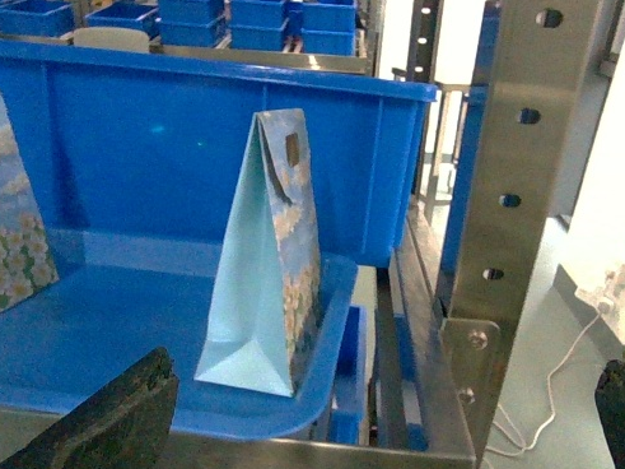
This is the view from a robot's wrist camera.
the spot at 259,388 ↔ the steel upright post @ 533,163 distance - 20.0 cm
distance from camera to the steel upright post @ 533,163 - 28.3 cm
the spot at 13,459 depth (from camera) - 7.1 cm
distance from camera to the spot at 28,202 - 40.7 cm
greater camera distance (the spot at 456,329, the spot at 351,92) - the spot at 351,92
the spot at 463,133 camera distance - 31.6 cm
